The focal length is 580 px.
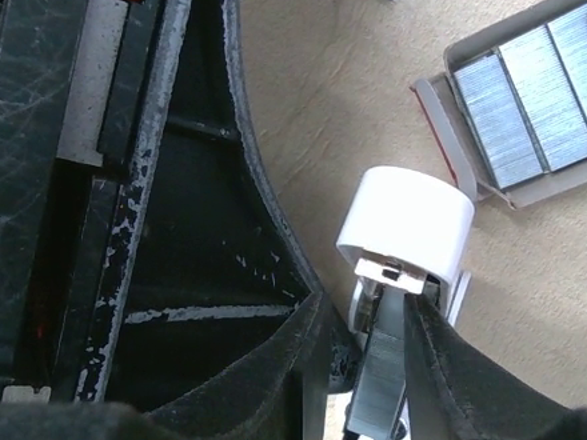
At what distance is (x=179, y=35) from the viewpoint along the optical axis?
0.11 metres

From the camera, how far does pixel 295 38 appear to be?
0.17 m

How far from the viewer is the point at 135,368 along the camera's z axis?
12.4 centimetres

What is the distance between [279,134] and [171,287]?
6.7cm

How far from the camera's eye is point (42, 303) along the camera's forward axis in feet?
0.35

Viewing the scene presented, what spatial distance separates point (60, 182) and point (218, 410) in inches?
2.06

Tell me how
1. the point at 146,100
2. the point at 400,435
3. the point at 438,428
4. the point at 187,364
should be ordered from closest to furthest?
the point at 438,428
the point at 146,100
the point at 187,364
the point at 400,435

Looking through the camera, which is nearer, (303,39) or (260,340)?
(260,340)

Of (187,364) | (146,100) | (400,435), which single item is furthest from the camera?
(400,435)

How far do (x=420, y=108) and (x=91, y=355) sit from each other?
10.4 cm

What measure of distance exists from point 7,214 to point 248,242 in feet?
0.18

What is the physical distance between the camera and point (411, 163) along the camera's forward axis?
0.16 metres

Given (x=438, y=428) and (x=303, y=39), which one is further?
(x=303, y=39)

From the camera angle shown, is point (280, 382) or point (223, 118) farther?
point (223, 118)

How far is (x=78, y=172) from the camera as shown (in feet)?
0.35

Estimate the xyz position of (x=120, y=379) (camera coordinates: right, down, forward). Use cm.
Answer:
(-3.5, 3.3, 12.2)

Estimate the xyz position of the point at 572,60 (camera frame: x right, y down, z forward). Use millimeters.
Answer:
(69, -40, 137)

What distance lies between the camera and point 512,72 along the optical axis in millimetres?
142

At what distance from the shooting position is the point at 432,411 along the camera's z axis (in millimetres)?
83

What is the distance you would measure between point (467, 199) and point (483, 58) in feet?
0.12

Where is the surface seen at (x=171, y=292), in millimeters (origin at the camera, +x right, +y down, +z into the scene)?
(-25, 15, 126)

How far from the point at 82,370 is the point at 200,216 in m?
0.04

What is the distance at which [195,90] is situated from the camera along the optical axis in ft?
0.39
